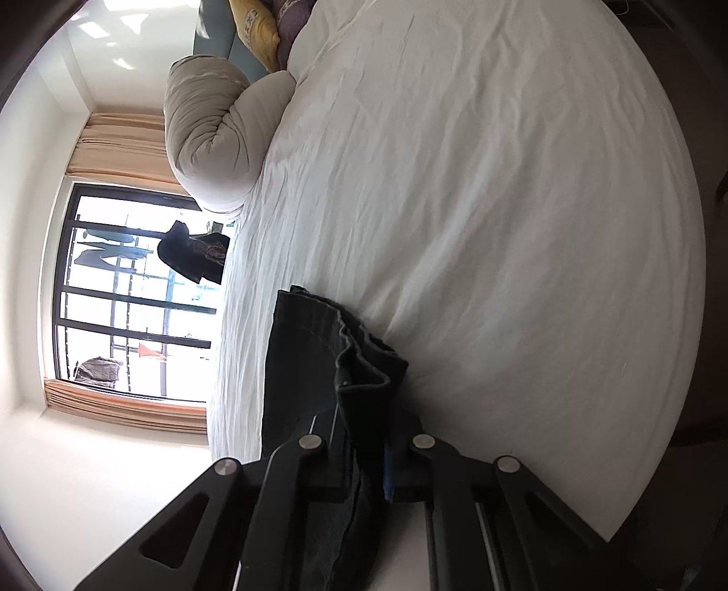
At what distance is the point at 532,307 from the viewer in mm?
73

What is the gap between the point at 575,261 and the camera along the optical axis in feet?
0.204

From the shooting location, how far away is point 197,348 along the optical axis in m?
2.310

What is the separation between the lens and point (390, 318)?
127 mm

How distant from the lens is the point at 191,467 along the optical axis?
157.2cm

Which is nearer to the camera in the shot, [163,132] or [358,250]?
[358,250]

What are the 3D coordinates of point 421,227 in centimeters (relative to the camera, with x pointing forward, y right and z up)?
(11.8, 2.4, 3.8)

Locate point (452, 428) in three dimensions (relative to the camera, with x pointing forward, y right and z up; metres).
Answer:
(0.090, 0.031, -0.041)

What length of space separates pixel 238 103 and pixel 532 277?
1026 mm

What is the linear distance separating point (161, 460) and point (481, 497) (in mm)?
2384

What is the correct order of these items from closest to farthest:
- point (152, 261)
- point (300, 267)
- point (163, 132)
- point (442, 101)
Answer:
point (442, 101)
point (300, 267)
point (163, 132)
point (152, 261)

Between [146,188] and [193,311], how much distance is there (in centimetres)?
129.7

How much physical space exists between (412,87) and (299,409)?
0.231m

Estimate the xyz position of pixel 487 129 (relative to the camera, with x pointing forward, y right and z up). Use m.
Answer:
(0.091, 0.051, 0.078)

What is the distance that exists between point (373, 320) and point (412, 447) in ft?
0.239

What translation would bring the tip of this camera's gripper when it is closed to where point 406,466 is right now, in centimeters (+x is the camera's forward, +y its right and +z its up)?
(-5.9, 1.0, -0.7)

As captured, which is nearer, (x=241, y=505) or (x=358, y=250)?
(x=241, y=505)

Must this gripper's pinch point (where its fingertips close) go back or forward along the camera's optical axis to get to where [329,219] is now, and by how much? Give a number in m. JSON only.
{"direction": "forward", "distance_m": 0.074}

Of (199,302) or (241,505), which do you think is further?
(199,302)

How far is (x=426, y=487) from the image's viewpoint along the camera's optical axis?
0.063m

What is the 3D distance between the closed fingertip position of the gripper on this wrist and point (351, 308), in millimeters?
49

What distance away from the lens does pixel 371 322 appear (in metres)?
0.139

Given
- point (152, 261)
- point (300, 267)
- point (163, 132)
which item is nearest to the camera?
point (300, 267)

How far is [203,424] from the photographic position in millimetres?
2057

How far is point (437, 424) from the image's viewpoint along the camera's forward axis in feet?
0.317

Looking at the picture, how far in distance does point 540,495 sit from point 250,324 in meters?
0.409

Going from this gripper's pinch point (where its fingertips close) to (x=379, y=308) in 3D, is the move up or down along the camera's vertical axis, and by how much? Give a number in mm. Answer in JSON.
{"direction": "up", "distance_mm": 39}
